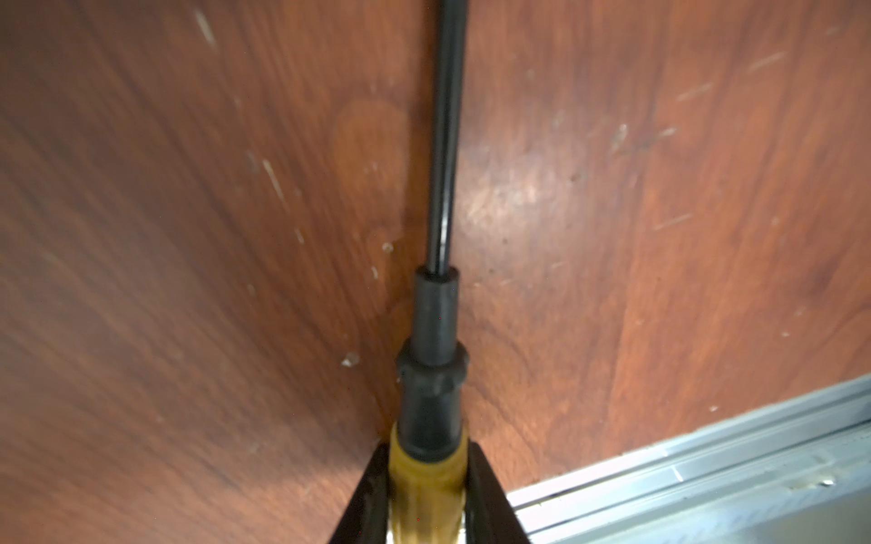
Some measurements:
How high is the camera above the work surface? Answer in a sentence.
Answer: The camera is at 0.057 m.
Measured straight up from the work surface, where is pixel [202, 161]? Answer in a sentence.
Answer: Its height is 0.000 m.
